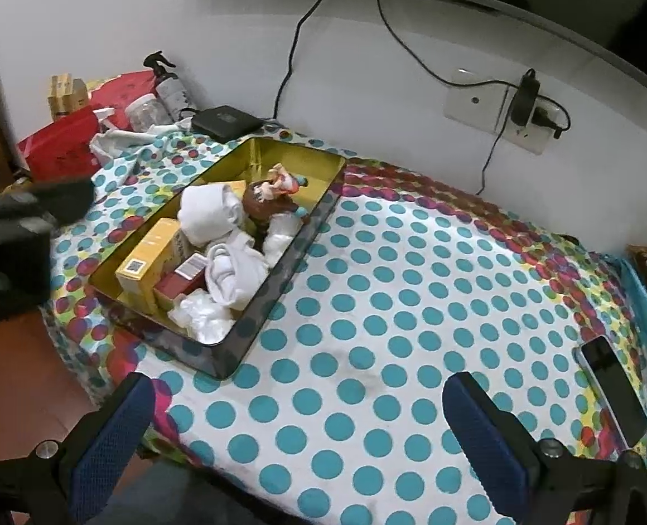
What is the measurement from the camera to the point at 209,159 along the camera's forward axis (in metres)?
0.531

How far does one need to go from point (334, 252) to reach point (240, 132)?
336 mm

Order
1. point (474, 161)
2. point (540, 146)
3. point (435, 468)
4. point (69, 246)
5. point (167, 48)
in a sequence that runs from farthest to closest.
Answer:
point (167, 48)
point (474, 161)
point (540, 146)
point (69, 246)
point (435, 468)

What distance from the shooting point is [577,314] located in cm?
36.8

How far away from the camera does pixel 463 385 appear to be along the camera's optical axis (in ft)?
0.308

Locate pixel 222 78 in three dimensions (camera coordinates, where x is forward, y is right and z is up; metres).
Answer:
(0.612, -0.200, 0.380)

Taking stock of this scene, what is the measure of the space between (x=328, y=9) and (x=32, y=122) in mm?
1547

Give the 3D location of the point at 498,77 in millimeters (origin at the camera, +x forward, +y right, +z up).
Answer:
(407, 263, 275)

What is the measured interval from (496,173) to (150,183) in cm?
54.9

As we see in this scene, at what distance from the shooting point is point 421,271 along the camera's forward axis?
39.3 cm

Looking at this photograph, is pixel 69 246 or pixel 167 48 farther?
pixel 167 48

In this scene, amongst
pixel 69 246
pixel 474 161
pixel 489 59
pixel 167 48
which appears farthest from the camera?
pixel 167 48

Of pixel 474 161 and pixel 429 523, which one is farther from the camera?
pixel 474 161

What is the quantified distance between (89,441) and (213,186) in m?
0.298

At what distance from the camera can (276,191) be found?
1.083 feet

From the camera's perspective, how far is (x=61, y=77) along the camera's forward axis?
18.20 inches

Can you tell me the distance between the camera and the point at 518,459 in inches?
2.46

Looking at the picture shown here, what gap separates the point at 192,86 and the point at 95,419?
2.497ft

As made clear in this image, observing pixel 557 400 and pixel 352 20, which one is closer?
pixel 557 400

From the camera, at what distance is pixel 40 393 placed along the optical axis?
73.0 cm

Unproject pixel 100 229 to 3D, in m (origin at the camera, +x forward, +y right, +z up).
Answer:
(0.387, -0.295, 0.047)

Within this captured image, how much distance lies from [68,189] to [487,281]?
42.1 centimetres

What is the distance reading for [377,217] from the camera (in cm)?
46.0
